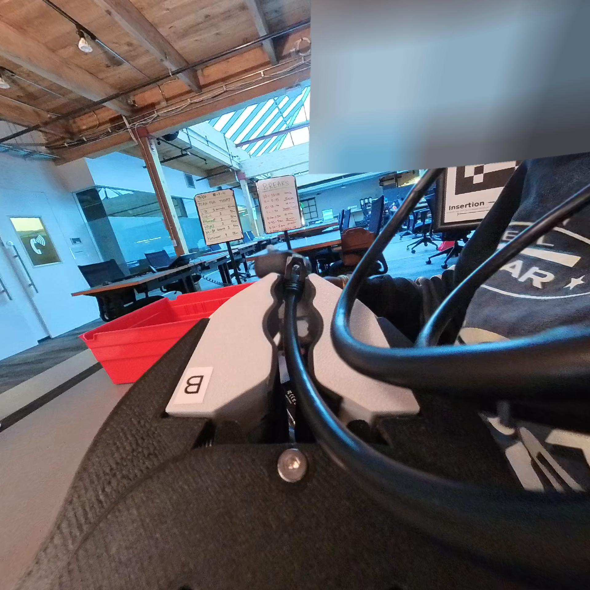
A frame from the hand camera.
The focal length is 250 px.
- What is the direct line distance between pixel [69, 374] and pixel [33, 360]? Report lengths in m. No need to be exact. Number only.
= 3.94
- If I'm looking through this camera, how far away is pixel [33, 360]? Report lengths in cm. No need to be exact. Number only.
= 315
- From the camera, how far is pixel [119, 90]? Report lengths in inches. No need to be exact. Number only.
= 150
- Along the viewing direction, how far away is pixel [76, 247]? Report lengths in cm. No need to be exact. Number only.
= 472
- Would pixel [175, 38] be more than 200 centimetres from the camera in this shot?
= Yep.
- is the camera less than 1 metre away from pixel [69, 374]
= Yep.
